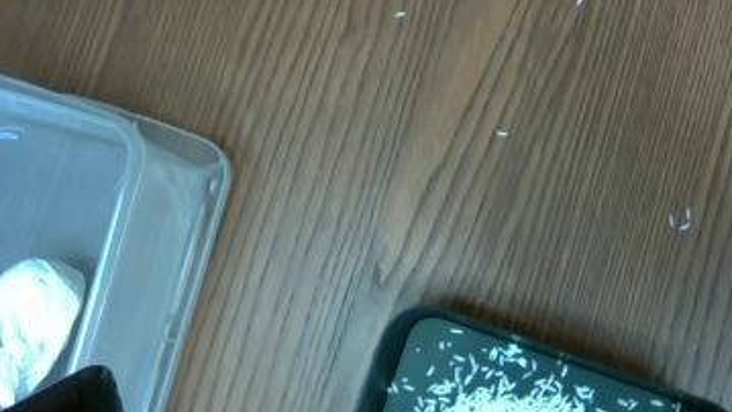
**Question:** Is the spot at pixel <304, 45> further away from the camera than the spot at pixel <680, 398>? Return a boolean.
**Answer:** True

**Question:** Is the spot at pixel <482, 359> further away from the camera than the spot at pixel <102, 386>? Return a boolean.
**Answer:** True

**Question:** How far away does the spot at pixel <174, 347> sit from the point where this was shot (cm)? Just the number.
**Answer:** 39.9

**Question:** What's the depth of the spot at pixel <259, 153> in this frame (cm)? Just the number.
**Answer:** 40.6

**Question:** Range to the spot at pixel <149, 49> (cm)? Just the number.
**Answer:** 42.4

